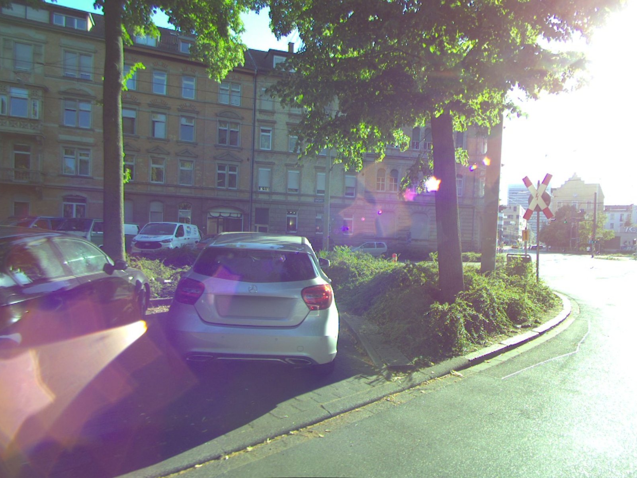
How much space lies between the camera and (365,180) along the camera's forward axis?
126 ft

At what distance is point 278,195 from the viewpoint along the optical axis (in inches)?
1421

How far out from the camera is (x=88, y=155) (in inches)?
1192

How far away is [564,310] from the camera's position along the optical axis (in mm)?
8901

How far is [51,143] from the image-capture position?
96.0 feet

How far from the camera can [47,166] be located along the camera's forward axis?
29196 mm

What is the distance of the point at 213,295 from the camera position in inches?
146

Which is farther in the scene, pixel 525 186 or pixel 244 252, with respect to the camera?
pixel 525 186

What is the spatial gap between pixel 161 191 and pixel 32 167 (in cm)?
886

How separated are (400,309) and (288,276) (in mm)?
2584

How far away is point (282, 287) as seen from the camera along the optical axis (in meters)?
3.72

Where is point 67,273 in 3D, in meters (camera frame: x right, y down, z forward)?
(-2.36, 0.31, 3.64)

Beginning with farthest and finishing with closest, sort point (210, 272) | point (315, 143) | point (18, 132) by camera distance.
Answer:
point (18, 132) → point (315, 143) → point (210, 272)

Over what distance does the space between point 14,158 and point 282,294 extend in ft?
127

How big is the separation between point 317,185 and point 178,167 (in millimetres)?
12423

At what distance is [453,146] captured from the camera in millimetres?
7671

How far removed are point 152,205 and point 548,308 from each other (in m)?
30.5

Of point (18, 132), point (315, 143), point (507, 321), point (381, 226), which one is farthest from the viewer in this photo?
point (381, 226)

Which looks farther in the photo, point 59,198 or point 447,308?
point 59,198

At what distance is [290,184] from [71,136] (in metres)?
17.8

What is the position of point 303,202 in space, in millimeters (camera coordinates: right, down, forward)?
(-1376, -3258, 36780)

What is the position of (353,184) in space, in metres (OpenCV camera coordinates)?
(3.35, -5.10, 38.15)

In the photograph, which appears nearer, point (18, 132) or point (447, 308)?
point (447, 308)
